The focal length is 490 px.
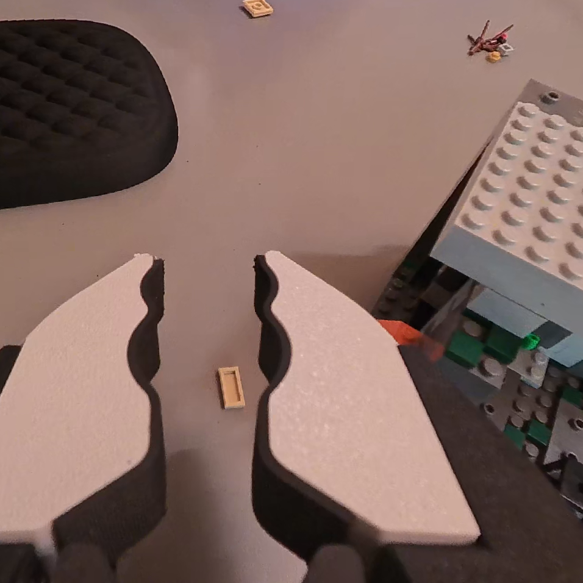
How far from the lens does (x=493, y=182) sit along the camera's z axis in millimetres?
137

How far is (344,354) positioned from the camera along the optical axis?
95 mm

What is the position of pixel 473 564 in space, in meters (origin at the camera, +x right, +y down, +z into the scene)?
(0.021, 0.033, 0.064)

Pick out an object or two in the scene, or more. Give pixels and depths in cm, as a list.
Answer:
- small tan tile [230,388]: 19.0 cm
- large brick model [574,277]: 12.5 cm
- grey table [257,150]: 27.0 cm
- tan square plate [258,7]: 34.5 cm

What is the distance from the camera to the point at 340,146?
28.8 centimetres

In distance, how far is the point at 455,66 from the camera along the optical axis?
36.3 cm

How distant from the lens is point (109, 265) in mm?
207

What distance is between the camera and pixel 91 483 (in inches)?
2.54

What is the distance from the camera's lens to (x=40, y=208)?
0.21 metres

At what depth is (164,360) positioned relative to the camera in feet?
0.62
